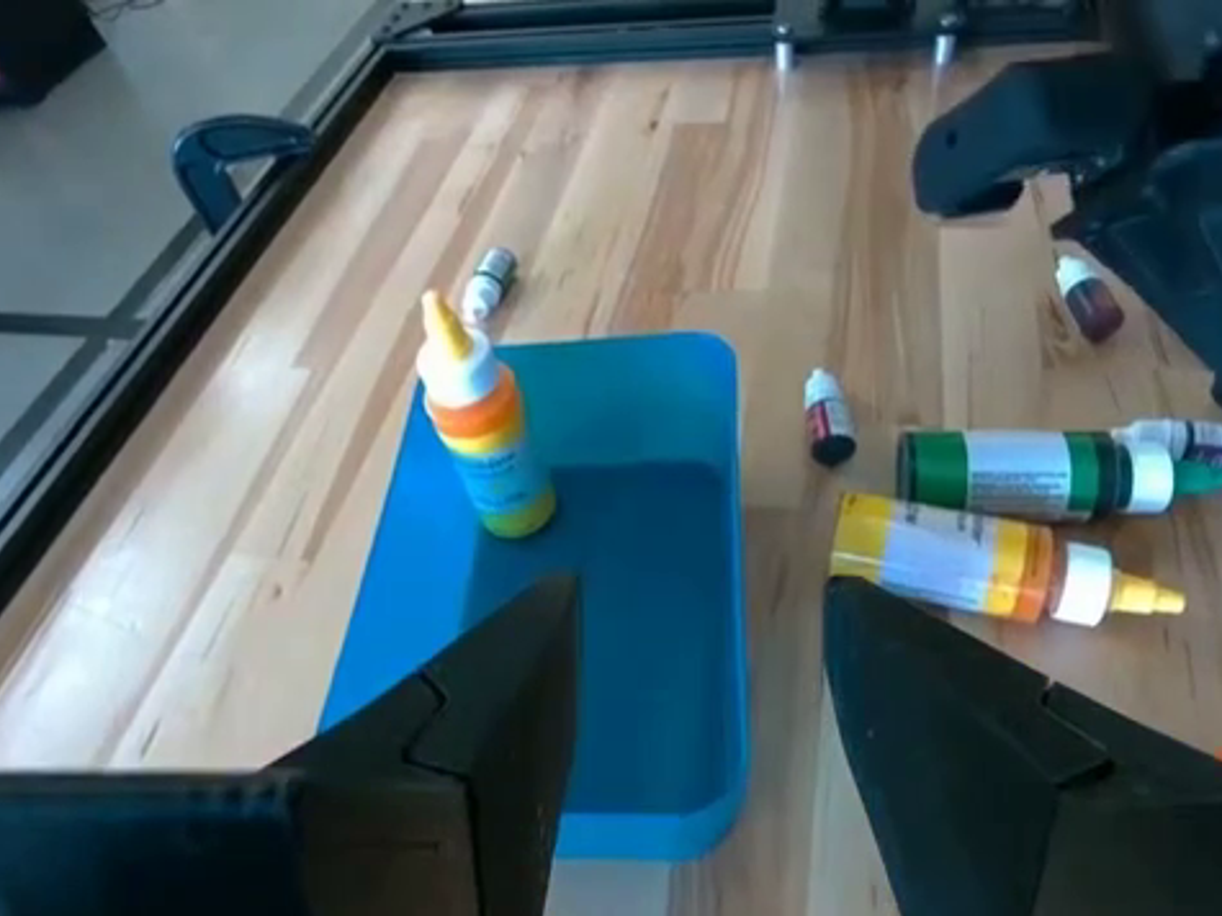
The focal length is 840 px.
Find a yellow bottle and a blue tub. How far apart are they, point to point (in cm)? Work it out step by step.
Yellow bottle: pixel (474, 402), depth: about 29.5 cm
Blue tub: pixel (629, 397), depth: about 34.6 cm
Gap across the image: about 5.4 cm
Depth gap = 34.6 - 29.5 = 5.1 cm
Distance = sqrt(gap across the image^2 + depth gap^2) = sqrt(5.4^2 + 5.1^2) = 7.4 cm
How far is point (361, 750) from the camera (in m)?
0.06
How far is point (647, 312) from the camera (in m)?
0.44
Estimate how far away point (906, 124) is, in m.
0.52
